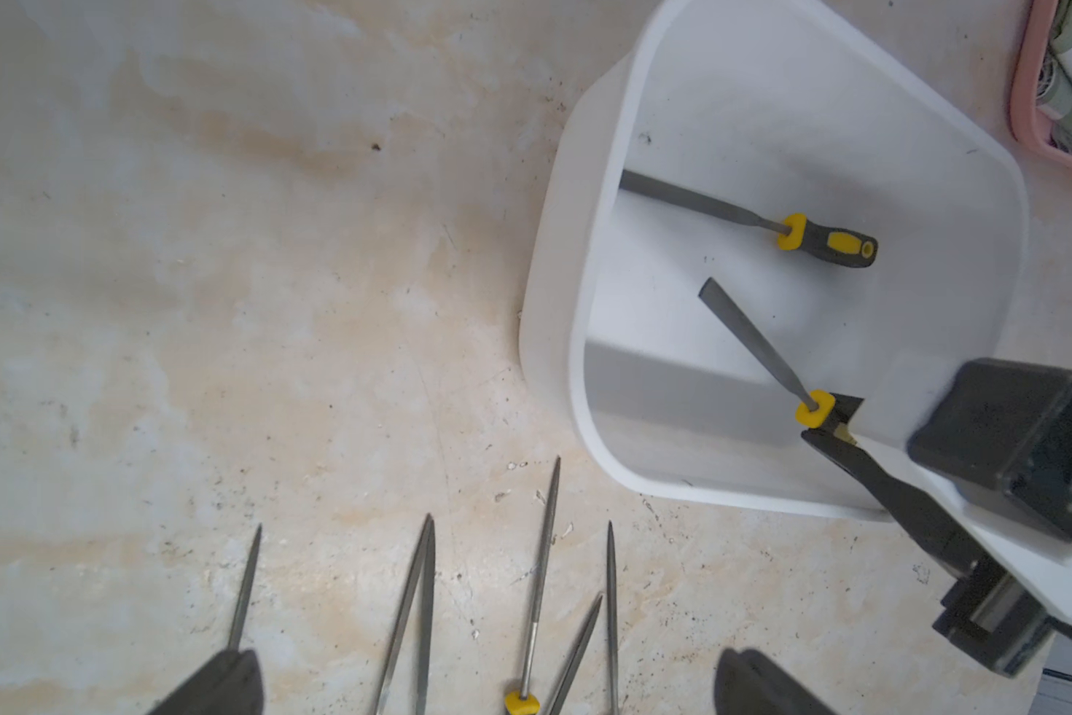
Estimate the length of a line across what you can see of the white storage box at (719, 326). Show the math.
Actual size ≈ 17.2 cm
Edge pixels: (617, 480), (895, 61)
Apparent size = sqrt((895 - 617)^2 + (480 - 61)^2) = 503 px
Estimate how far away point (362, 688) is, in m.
0.217
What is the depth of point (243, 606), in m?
0.188
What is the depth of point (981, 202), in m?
0.222
